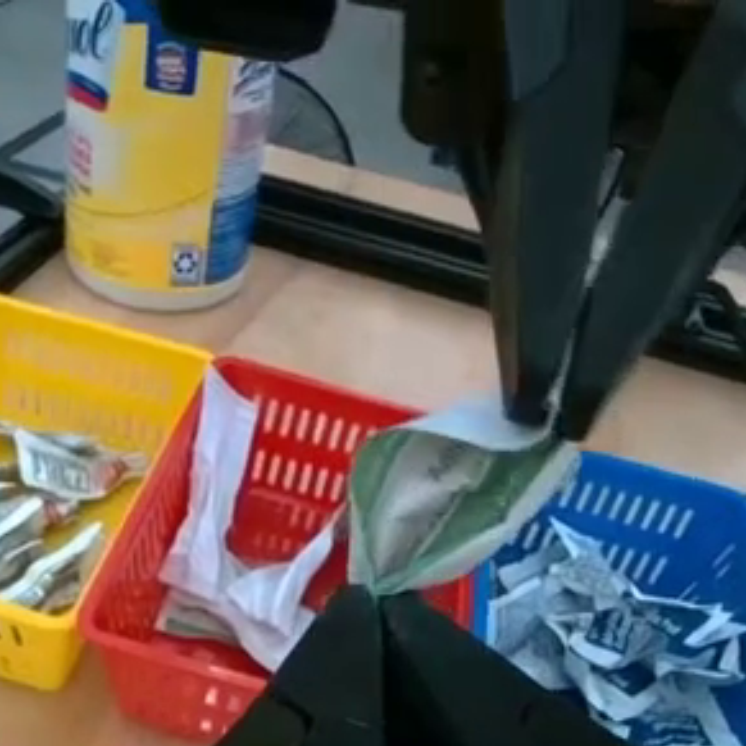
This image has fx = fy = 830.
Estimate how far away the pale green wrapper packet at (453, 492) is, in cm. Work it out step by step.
Actual size ~ 3.0 cm
Opposite edges: (349, 529), (576, 449)
Size in pixels = sqrt((576 - 349)**2 + (529 - 449)**2) = 241 px
Depth = focal length * actual size / size in pixels = 830 * 3.0 / 241 = 10.3 cm
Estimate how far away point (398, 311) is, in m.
0.52
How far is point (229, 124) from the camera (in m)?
0.41
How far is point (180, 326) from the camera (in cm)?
45.9
